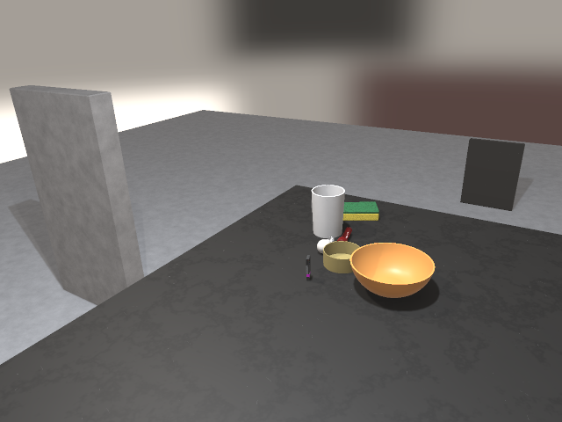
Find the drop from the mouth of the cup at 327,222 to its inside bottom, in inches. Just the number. 4.1
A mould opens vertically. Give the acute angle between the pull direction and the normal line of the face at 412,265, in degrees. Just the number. 54
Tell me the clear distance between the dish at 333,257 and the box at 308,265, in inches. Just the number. 1.8
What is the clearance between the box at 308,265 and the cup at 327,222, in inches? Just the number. 6.8
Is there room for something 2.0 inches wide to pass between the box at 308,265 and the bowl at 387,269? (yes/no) yes
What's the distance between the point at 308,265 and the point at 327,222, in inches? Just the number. 7.5
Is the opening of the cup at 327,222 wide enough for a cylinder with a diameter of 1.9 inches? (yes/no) yes
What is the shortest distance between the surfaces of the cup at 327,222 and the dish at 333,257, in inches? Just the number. 3.1
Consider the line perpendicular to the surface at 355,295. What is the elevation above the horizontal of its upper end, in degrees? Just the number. 90
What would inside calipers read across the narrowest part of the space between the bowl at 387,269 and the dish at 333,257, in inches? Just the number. 0.5
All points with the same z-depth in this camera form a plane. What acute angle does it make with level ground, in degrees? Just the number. 66
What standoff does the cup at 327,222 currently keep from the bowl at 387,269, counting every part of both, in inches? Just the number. 5.9
